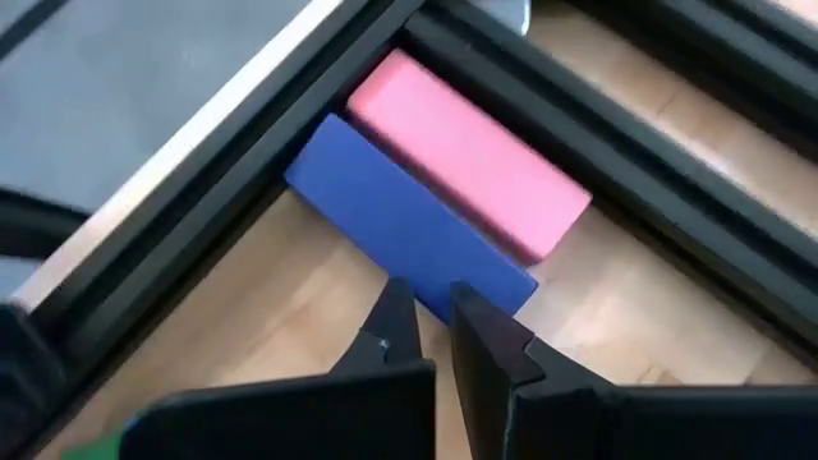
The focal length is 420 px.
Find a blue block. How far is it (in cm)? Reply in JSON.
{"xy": [418, 240], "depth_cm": 10.9}
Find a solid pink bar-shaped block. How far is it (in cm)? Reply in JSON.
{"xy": [444, 136], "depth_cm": 11.8}
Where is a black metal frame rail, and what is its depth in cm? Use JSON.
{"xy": [694, 216], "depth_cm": 10.7}
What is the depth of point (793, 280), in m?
0.103
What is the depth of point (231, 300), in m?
0.123
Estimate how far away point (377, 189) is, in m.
0.113
